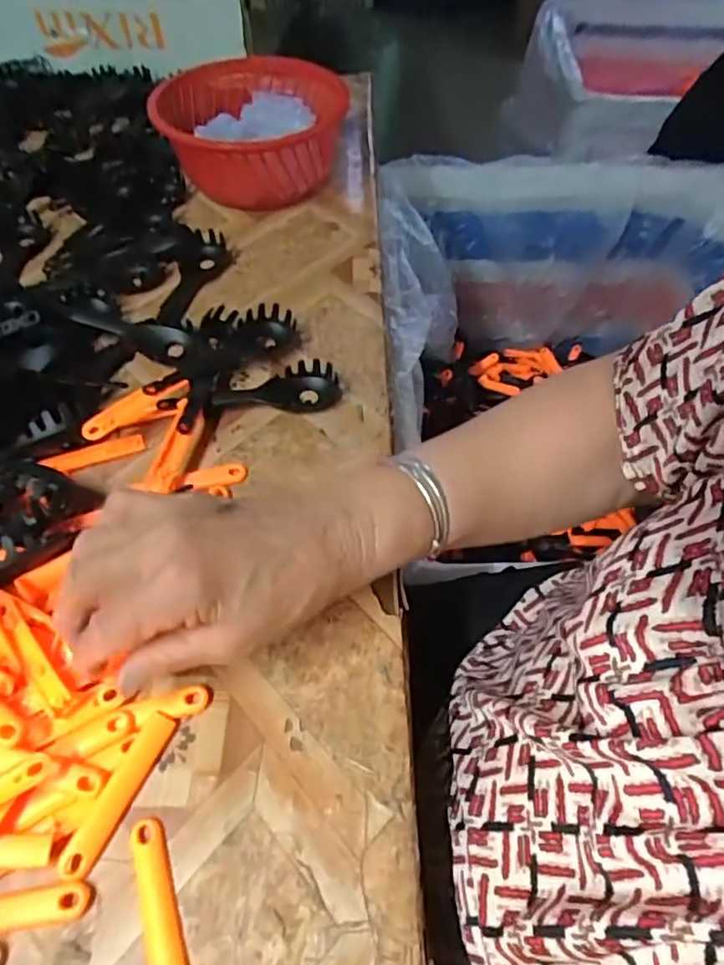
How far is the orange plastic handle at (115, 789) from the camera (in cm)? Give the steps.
Edge pixels: (164, 715), (67, 878)
True size ~ 9.1 cm
Size in pixels = sqrt((164 - 67)**2 + (878 - 715)**2) = 190 px
Focal length ~ 610 px
Distance from the camera = focal length * true size / size in pixels = 610 * 9.1 / 190 = 29.2 cm
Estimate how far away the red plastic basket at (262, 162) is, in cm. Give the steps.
Edge pixels: (146, 108), (349, 108)
True size ~ 20.7 cm
Size in pixels = 349 - 146 = 203 px
Distance from the camera = focal length * true size / size in pixels = 610 * 20.7 / 203 = 62.2 cm
